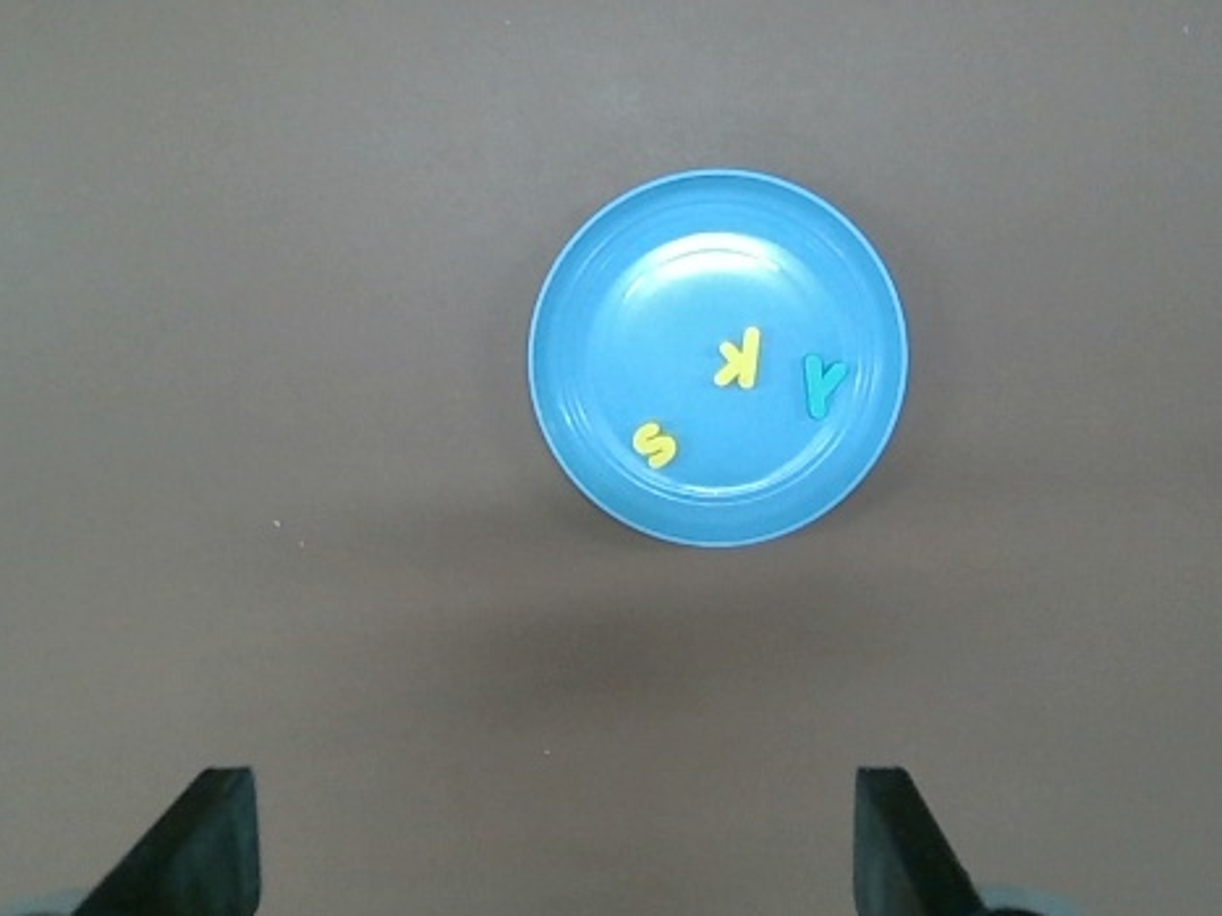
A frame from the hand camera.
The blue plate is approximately 20.1 cm in width.
